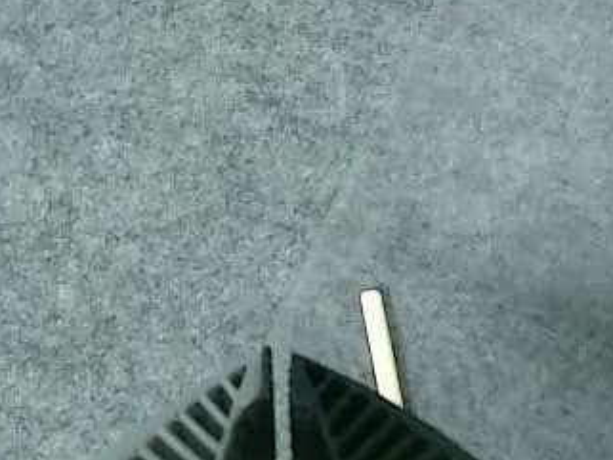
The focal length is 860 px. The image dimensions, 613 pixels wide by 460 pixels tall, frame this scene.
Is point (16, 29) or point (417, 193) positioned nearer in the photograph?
point (417, 193)

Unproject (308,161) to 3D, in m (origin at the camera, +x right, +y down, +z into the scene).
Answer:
(0.001, -0.019, 0.244)

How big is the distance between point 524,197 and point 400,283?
41mm

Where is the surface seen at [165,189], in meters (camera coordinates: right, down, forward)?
(-0.040, -0.011, 0.248)

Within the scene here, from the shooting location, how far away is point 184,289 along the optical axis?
24.2 centimetres

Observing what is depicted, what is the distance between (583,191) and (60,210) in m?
0.147

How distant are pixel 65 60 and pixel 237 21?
0.053 m

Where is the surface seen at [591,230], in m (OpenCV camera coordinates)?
(0.076, 0.000, 0.229)

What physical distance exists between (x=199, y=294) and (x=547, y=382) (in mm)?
97

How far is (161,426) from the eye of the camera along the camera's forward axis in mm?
111

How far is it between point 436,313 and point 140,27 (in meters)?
0.122

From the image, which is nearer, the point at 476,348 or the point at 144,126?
the point at 476,348

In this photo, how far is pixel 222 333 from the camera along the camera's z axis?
238mm

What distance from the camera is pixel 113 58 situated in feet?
0.851

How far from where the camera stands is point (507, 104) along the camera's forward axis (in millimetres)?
239

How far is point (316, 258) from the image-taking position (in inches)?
9.37

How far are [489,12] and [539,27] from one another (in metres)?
0.015

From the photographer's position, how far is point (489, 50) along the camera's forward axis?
9.57 inches

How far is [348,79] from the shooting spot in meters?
0.248

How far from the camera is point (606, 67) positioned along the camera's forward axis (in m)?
0.237
